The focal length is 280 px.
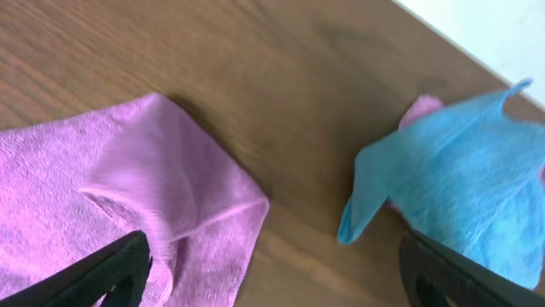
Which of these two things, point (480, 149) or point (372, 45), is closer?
point (480, 149)

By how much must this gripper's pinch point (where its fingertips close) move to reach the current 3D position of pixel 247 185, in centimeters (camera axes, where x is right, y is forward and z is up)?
(-2.0, 15.3, 0.5)

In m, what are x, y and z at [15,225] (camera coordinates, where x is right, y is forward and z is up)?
(-0.184, 0.198, -0.053)

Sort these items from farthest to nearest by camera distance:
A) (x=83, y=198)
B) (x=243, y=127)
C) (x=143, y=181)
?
(x=243, y=127) → (x=83, y=198) → (x=143, y=181)

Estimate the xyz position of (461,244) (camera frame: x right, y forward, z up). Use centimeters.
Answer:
(16.8, 24.0, -8.1)

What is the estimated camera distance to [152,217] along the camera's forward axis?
18.9 cm

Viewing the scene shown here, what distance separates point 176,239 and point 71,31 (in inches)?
7.79

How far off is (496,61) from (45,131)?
53.5 centimetres

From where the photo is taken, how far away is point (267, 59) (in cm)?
28.2

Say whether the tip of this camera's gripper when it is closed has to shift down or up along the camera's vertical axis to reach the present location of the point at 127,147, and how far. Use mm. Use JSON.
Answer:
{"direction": "up", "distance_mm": 39}

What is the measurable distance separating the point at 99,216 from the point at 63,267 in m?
0.04

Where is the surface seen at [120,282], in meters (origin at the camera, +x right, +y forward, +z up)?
(-0.045, 0.083, -0.039)

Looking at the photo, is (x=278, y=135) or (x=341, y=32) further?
(x=341, y=32)

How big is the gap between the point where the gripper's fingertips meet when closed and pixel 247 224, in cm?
15.3

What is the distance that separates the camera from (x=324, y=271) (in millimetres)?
256

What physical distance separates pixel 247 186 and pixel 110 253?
0.17 m

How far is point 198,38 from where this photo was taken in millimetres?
266

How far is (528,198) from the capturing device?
266 mm

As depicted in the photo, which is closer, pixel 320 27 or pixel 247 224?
pixel 247 224

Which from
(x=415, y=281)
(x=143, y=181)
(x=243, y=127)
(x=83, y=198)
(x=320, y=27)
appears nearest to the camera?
(x=415, y=281)

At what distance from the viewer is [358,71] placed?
1.027ft

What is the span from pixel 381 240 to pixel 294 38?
22.9cm

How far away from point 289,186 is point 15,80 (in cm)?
24.1

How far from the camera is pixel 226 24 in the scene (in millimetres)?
277

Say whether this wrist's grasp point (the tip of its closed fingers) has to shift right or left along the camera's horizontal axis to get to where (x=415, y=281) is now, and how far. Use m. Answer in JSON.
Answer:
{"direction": "right", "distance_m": 0.044}

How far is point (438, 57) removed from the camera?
354mm

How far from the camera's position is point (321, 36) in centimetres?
30.8
